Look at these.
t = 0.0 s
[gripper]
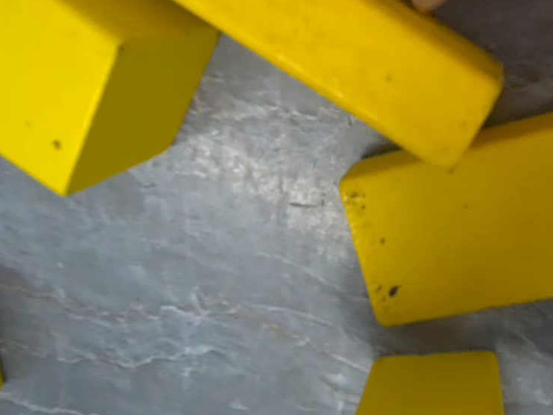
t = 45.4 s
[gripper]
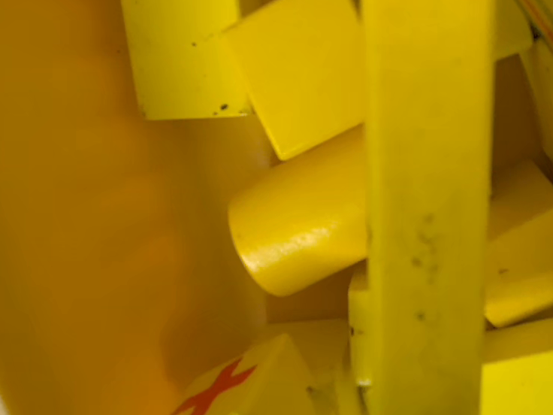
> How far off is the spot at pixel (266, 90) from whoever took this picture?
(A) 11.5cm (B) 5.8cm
A
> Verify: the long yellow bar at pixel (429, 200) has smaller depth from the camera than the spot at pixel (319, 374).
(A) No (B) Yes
B
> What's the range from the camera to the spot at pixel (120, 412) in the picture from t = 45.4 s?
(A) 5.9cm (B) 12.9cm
B
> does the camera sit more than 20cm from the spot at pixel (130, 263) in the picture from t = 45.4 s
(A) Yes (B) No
B
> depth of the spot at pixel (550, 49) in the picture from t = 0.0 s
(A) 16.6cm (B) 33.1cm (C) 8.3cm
C
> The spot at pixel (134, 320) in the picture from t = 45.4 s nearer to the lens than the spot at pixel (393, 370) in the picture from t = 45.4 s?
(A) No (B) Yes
A
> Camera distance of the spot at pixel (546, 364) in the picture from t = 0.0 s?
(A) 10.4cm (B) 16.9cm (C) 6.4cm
A
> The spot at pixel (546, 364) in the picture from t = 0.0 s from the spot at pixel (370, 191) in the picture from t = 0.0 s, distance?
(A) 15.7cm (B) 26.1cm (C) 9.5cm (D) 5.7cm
D
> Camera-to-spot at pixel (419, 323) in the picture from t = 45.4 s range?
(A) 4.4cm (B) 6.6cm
B
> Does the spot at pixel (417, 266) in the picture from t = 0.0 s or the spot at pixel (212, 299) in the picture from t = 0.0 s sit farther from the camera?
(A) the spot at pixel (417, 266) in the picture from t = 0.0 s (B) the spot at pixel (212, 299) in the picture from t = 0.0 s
B
